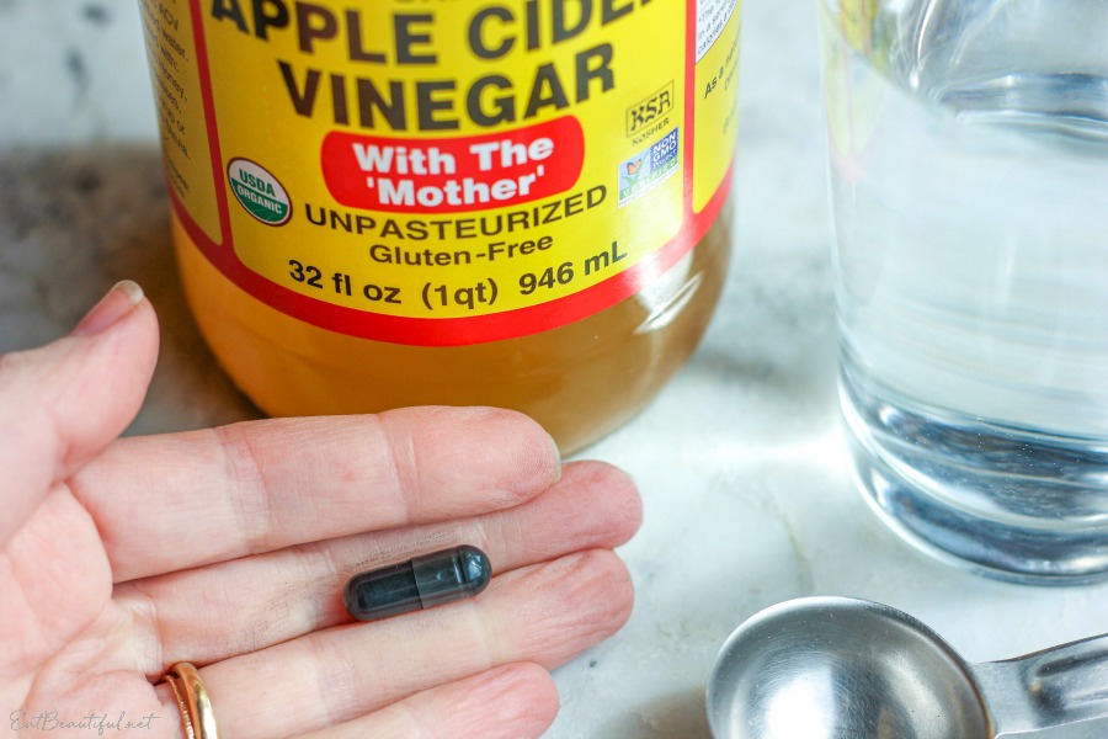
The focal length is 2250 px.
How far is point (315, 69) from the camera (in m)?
0.30
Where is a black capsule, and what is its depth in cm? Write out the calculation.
Location: (417, 584)
Edges: (344, 602), (490, 564)
Size in pixels = √((490 - 344)² + (602 - 564)²) = 151 px
Physical size ≈ 2.2 cm
Distance from the camera = focal length × physical size / size in pixels = 2250 × 2.2 / 151 = 32.8 cm
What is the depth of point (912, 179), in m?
0.32
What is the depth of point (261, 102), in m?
0.31
